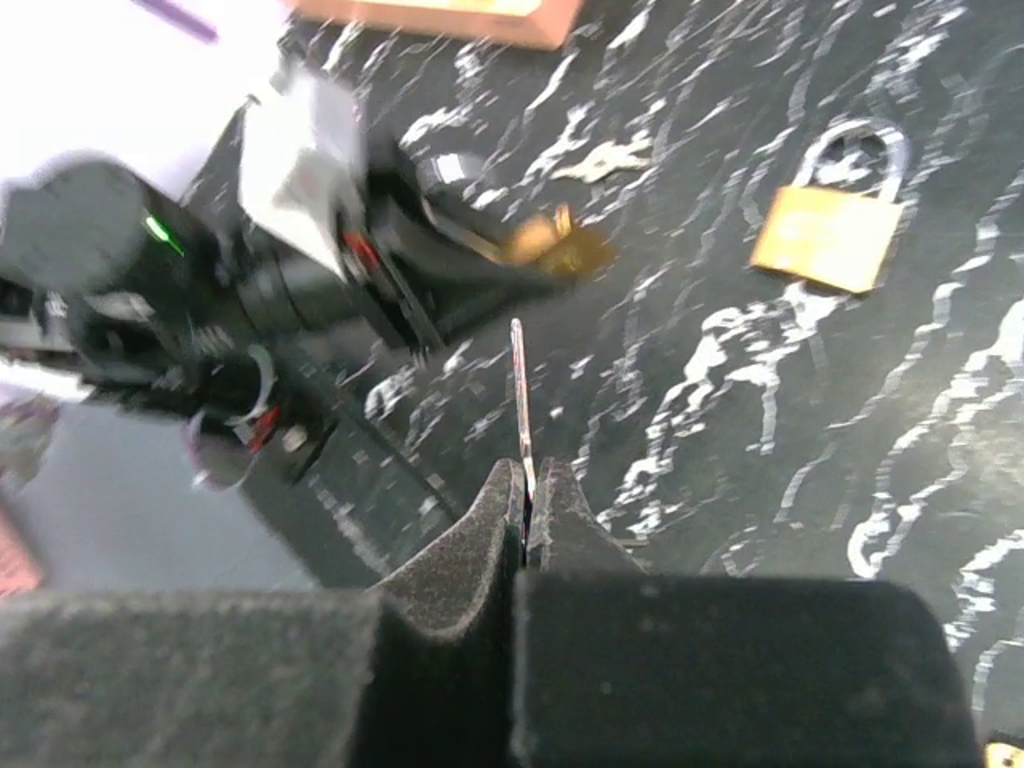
### For someone behind the camera facing the same way, is the padlock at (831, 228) on their left-hand side?
no

### If you guide a person facing the camera toward the padlock by clock directions, with 12 straight ahead, is it closer to 3 o'clock or 9 o'clock?
9 o'clock

### Would a gripper nudging the steel shackle straight to the image's vertical midline push it left or right?
left

